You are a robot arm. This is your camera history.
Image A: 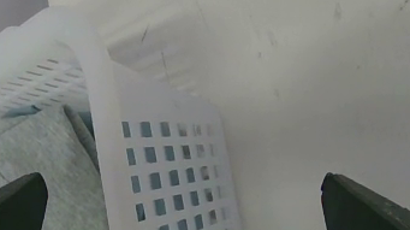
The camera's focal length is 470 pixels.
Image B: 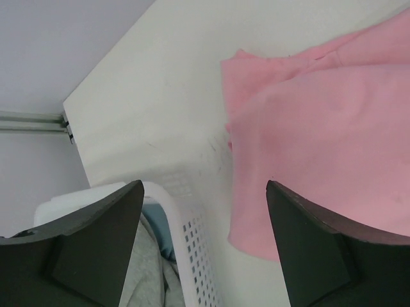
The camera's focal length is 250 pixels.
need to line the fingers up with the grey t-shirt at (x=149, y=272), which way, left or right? left
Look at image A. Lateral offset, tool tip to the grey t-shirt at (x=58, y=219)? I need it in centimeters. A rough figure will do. 6 centimeters left
